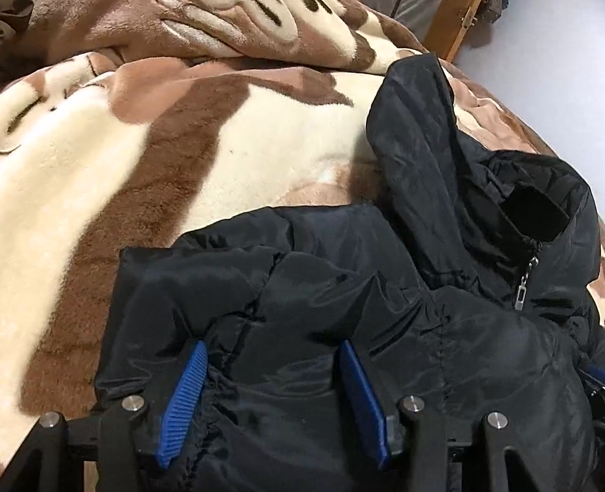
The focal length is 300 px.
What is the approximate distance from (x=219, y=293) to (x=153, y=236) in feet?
0.24

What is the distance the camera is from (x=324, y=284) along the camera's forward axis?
0.401ft

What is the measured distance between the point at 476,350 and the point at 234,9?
430 mm

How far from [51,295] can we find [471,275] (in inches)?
9.53

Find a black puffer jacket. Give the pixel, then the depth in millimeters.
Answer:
[374,322], 125 millimeters

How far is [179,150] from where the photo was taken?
20.3cm

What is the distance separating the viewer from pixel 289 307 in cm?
11.3

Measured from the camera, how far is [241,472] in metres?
0.08

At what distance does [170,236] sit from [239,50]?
12.41 inches

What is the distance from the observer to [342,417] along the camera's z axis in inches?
3.86

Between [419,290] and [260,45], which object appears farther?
[260,45]

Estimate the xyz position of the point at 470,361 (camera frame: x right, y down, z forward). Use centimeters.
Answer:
(8.7, 5.6, 12.8)

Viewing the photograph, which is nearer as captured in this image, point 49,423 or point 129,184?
point 49,423

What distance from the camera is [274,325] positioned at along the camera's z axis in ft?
0.37

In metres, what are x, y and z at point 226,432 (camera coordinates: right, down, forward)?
(-0.026, 0.066, 0.090)

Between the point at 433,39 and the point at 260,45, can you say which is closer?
the point at 260,45

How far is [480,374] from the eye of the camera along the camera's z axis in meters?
0.12

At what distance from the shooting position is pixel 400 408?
71mm
